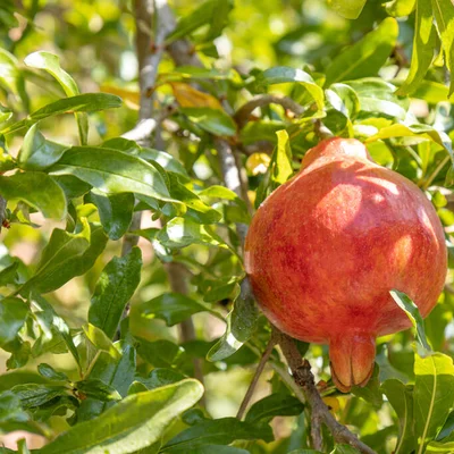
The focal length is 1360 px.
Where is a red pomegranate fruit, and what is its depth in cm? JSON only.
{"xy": [345, 254], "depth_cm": 52.6}
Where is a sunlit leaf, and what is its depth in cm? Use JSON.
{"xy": [115, 291], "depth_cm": 58.1}
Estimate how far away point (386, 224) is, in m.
0.534
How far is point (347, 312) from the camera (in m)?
0.534
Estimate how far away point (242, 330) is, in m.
0.555
